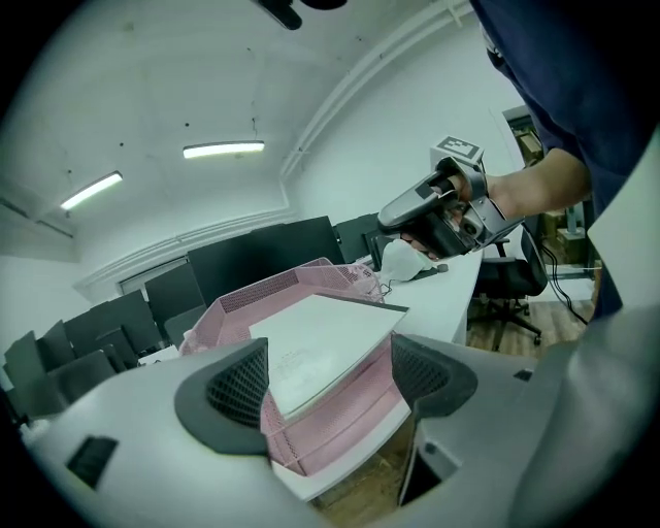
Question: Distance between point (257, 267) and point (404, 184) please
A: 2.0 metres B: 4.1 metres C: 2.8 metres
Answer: A

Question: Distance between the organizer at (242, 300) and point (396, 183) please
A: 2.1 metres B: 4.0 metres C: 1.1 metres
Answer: A

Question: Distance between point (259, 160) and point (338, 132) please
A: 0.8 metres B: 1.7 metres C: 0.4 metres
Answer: B

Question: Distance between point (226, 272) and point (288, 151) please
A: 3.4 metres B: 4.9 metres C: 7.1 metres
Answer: A

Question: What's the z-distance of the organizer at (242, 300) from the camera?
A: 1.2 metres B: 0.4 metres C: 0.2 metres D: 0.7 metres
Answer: B

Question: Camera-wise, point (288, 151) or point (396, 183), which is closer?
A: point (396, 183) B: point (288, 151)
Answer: A

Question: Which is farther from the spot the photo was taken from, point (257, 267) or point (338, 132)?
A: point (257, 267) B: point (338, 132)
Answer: B

